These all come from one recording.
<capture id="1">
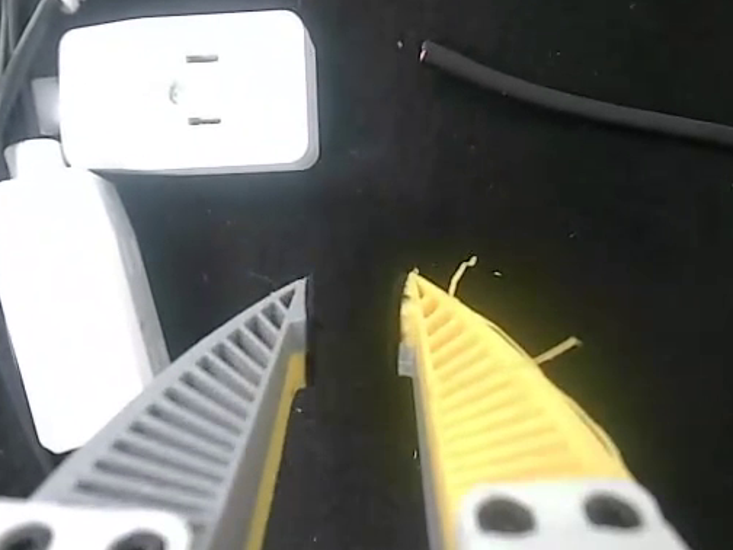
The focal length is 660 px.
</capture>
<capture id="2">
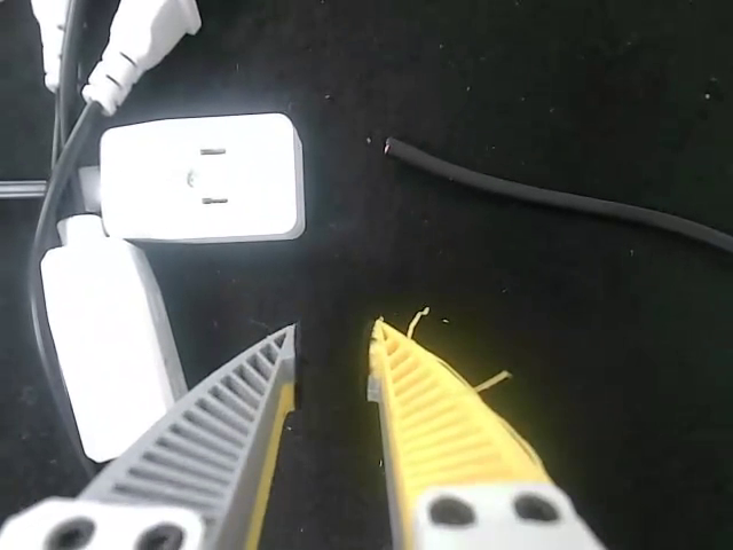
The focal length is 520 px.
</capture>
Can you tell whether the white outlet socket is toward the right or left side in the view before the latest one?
left

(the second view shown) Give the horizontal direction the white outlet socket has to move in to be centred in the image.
right

